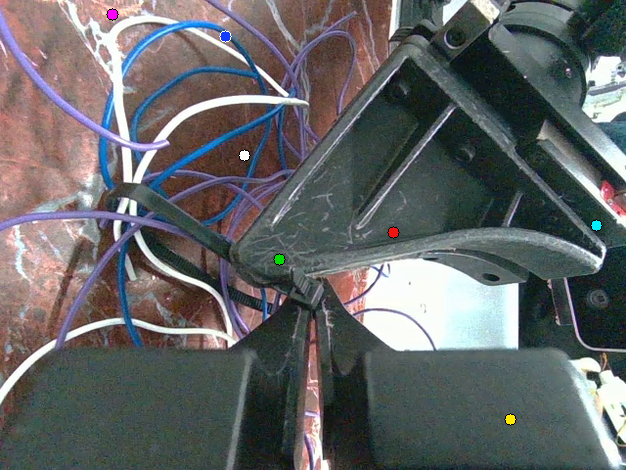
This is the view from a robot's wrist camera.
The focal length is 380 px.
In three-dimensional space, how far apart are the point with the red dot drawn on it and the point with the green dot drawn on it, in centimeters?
Approximately 3.8 cm.
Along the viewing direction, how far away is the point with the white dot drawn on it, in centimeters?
Approximately 16.4 cm.
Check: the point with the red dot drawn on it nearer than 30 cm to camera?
Yes.
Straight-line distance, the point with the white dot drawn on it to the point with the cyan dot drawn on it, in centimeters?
Approximately 13.4 cm.
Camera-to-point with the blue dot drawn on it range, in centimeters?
Approximately 15.7 cm.
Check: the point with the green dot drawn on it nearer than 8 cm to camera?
No.
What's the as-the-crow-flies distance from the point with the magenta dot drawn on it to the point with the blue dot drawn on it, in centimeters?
Approximately 4.8 cm.
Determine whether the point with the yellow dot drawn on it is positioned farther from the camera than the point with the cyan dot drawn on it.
No.
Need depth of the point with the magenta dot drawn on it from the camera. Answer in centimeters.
Approximately 12.0 cm.
